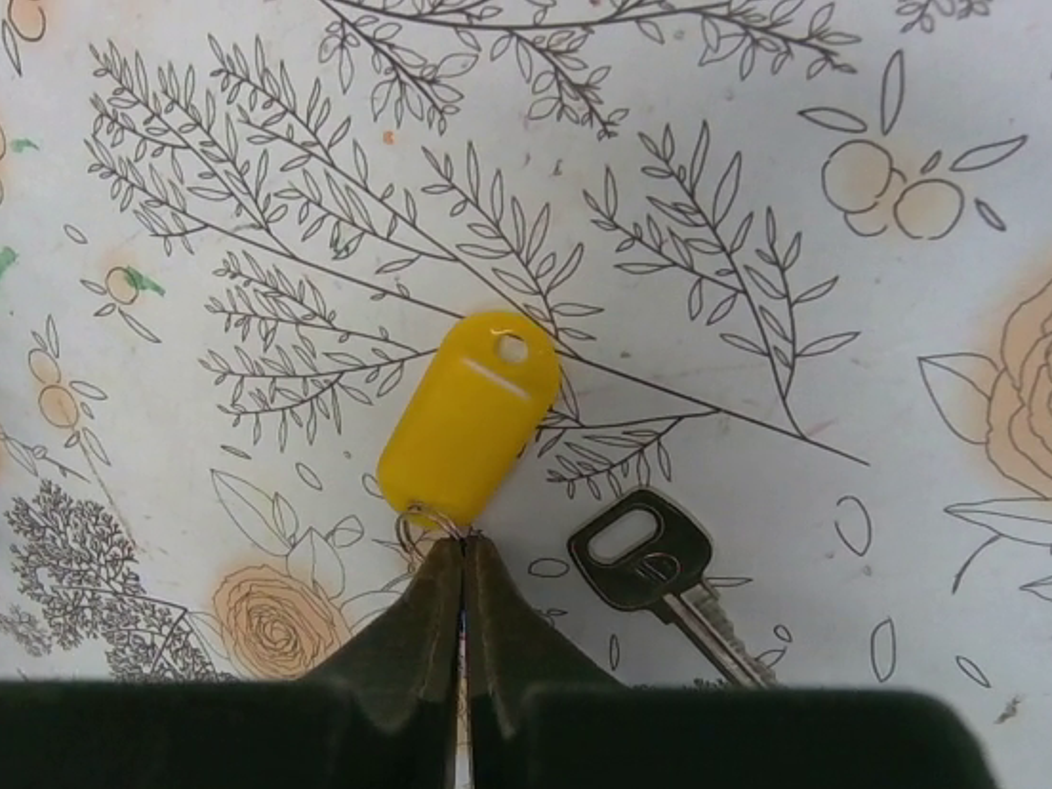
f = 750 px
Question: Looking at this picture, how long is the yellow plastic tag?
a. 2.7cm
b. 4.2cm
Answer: b

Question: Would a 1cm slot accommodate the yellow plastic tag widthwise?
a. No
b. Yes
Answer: a

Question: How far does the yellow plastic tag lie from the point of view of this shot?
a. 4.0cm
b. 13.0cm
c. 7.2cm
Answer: b

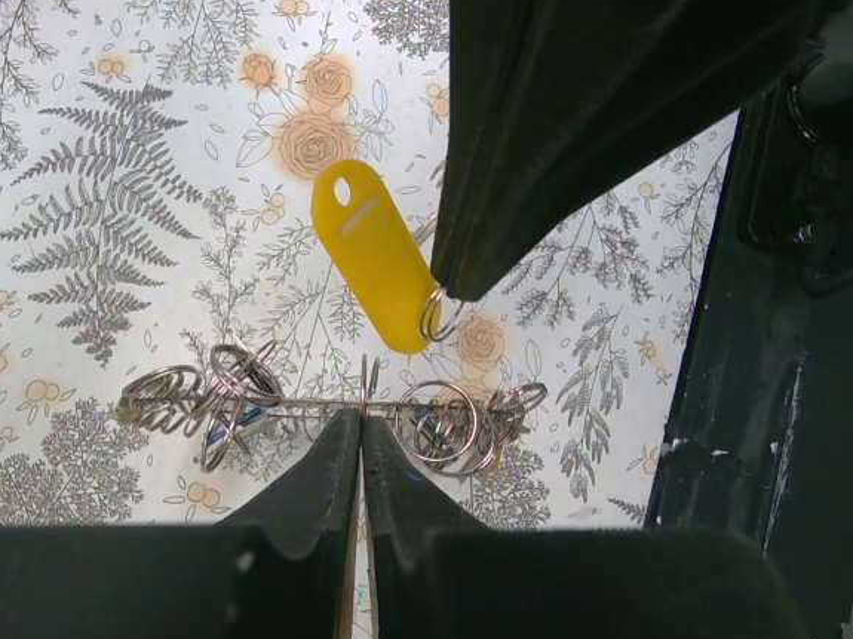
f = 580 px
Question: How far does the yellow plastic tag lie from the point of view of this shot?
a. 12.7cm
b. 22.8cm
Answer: a

